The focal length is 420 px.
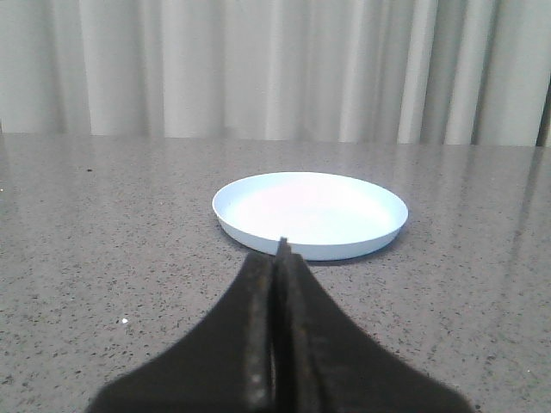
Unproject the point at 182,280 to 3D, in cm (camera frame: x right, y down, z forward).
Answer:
(-6.8, 6.8, 30.8)

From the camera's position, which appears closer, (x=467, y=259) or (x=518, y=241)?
(x=467, y=259)

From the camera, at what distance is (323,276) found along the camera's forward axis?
0.32 meters

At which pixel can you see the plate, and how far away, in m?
(310,212), 0.439 m

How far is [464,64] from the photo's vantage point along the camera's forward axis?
0.72 m

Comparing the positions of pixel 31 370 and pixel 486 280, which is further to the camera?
pixel 486 280

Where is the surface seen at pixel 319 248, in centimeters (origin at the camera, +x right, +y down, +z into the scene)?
(3.4, 4.8, 33.0)

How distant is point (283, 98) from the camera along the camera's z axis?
0.73m

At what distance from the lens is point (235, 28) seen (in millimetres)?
695

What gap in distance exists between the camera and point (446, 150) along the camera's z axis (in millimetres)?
717

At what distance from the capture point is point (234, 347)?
0.07 meters

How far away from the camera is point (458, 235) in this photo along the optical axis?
1.291ft

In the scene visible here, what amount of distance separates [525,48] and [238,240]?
0.63 meters

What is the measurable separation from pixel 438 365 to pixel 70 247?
0.29m

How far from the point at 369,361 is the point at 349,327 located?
1.3 cm

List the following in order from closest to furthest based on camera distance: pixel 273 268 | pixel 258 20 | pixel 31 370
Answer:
pixel 273 268
pixel 31 370
pixel 258 20

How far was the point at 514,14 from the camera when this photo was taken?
0.70 metres

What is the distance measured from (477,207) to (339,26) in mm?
393
